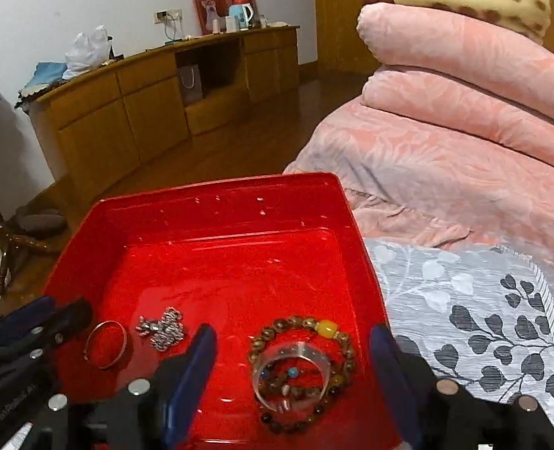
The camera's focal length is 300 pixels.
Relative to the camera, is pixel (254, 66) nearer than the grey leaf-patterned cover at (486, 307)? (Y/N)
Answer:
N.
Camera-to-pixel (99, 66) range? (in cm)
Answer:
114.4
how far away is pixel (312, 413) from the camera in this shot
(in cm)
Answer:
16.1
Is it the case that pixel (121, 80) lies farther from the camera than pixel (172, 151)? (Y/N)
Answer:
N.
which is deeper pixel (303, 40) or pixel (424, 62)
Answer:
pixel (303, 40)
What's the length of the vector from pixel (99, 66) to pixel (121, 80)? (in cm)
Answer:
16.2
